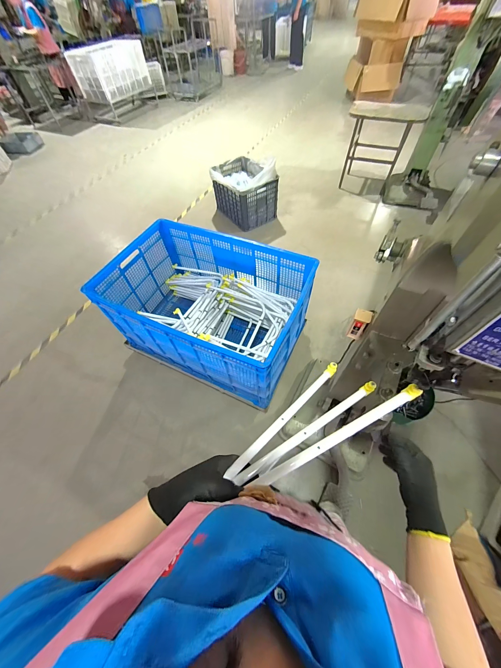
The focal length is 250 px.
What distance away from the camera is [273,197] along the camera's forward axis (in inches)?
96.23

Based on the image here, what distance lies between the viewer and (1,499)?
1434mm

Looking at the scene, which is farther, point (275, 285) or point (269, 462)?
point (275, 285)

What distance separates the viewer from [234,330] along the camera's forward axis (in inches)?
68.96

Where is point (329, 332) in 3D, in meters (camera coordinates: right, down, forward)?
(0.573, -0.012, 1.773)

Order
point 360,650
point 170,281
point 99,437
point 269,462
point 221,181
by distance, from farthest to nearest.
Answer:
point 221,181
point 170,281
point 99,437
point 269,462
point 360,650

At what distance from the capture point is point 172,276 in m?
1.852

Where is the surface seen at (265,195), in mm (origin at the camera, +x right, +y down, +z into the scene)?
(150, -1342, 2378)

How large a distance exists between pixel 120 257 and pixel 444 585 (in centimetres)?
165.6

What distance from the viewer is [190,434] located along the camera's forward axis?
1496 mm

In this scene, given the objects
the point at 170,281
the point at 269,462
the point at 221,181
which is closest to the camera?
the point at 269,462

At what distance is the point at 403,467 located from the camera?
0.431 meters

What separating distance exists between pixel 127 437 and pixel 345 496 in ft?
4.144

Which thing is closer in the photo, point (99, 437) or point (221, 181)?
point (99, 437)

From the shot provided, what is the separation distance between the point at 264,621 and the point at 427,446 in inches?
72.03

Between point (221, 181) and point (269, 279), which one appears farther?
point (221, 181)

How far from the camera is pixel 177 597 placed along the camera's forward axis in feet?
0.594

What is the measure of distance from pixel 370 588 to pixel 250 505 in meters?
0.128

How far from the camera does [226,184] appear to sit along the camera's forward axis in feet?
7.460

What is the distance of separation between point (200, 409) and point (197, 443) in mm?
199

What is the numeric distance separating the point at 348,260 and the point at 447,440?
1496mm

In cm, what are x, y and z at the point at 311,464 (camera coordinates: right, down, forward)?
(32.9, 70.6, 132.7)

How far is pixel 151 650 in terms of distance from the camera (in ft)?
0.458
